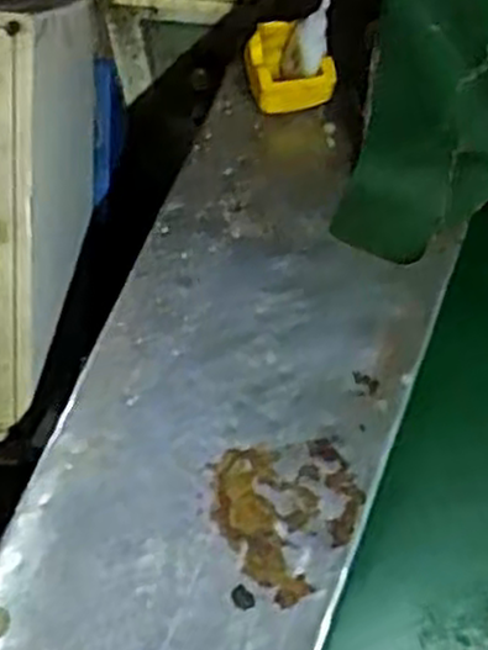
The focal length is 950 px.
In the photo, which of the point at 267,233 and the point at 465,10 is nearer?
the point at 465,10

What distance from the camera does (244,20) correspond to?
0.867m

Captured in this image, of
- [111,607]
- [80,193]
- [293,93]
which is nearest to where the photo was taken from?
[111,607]

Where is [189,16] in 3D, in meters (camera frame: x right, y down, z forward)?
(-0.051, -0.290, 0.883)

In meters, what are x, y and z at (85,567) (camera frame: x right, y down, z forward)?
(-0.106, 0.164, 0.661)

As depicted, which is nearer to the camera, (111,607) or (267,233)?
(111,607)

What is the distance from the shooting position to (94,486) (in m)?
0.679

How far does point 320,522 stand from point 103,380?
185mm

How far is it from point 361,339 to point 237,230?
127mm

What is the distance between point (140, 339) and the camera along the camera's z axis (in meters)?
0.704

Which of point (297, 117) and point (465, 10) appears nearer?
point (465, 10)

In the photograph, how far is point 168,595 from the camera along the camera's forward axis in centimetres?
65.5

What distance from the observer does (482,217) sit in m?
0.753

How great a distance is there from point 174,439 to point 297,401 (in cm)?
9.1

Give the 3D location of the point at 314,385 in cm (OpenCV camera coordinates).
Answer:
(5.1, 4.4, 69.4)

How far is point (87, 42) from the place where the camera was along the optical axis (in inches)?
32.41

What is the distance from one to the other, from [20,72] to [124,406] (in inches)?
9.79

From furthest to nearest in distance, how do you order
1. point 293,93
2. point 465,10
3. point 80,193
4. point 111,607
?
point 80,193
point 293,93
point 111,607
point 465,10

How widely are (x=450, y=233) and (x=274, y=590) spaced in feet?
0.945

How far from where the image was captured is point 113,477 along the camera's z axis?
68.1 centimetres

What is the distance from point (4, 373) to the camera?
2.488 ft

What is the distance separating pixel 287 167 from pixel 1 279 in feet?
0.771

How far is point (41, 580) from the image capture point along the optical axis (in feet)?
2.156
